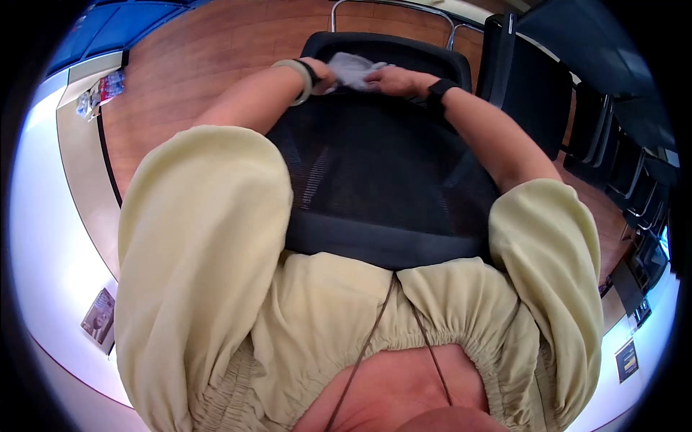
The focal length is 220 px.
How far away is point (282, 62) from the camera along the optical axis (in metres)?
0.23

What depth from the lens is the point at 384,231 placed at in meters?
0.19

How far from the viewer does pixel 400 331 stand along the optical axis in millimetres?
145

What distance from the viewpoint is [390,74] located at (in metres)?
0.31

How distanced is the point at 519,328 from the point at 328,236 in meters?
0.17

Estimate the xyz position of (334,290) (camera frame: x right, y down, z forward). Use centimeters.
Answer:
(-0.9, 4.5, 14.5)

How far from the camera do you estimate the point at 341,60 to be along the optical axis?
1.350ft

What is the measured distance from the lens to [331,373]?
12.3 cm

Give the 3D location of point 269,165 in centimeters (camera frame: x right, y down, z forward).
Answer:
(-5.6, -4.2, 15.1)

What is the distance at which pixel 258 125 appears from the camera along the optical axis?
231 mm

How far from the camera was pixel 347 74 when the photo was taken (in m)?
0.39

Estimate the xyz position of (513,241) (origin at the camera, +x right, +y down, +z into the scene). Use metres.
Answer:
(0.134, 0.014, 0.141)

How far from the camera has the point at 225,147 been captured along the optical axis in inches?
5.14
